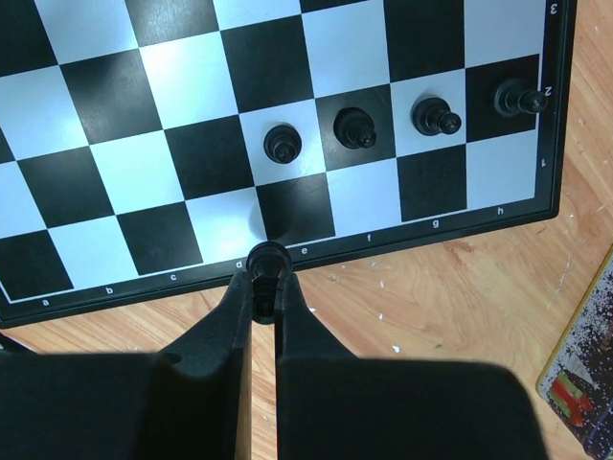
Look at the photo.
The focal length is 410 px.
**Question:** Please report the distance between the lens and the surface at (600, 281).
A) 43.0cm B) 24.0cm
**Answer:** B

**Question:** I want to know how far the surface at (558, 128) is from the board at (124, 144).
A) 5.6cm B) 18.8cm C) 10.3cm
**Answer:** B

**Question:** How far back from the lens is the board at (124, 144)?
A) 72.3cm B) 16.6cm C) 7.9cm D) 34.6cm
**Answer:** B

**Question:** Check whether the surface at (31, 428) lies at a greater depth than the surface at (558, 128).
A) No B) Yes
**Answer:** A

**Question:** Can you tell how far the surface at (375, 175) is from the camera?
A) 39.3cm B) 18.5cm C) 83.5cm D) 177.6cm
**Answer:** B

